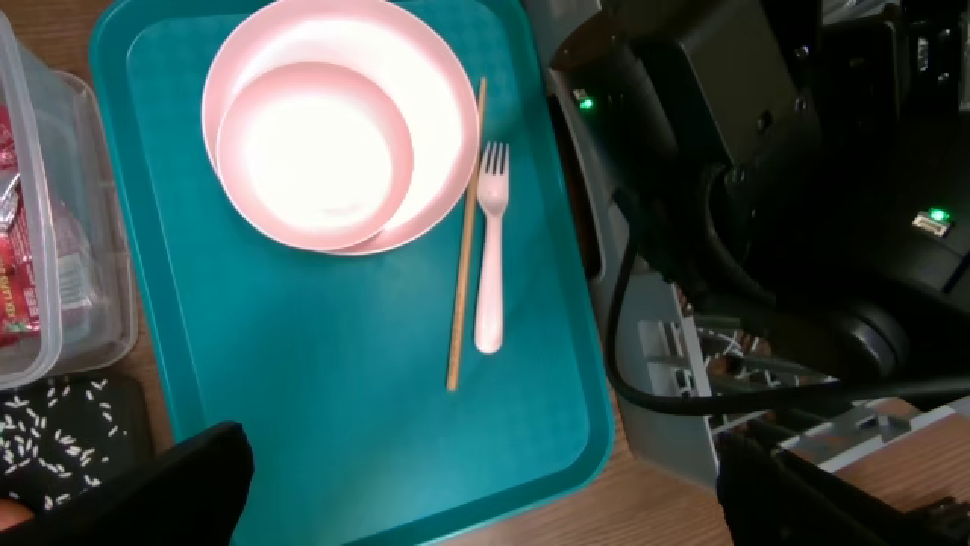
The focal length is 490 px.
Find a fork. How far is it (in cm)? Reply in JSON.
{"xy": [493, 175], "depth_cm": 37.9}
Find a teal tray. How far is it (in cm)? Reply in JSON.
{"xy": [300, 334], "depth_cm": 34.6}
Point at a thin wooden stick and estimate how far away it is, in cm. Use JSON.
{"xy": [482, 85], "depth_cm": 38.5}
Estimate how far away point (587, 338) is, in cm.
39.2
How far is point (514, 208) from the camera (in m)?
0.389
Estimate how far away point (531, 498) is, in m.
0.371
